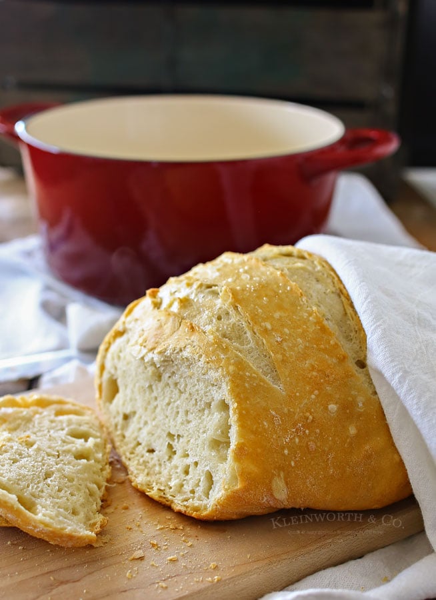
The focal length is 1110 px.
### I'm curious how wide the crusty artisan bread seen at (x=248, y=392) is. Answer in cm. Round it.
18

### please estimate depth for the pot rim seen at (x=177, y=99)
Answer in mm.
928

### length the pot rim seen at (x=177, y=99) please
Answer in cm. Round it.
26

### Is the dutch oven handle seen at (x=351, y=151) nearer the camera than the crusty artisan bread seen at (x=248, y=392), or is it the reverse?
crusty artisan bread

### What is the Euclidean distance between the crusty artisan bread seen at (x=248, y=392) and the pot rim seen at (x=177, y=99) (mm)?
403

